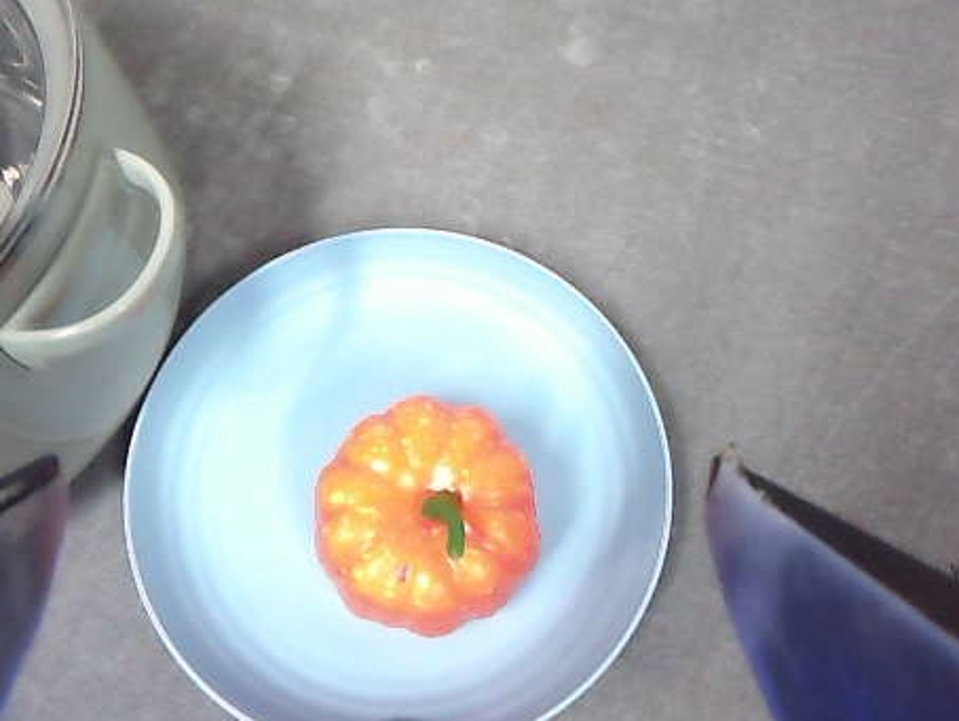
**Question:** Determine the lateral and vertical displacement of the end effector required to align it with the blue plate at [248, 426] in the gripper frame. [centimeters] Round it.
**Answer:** Left 6 cm, down 12 cm.

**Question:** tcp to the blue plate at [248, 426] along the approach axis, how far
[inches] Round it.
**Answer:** 9 in.

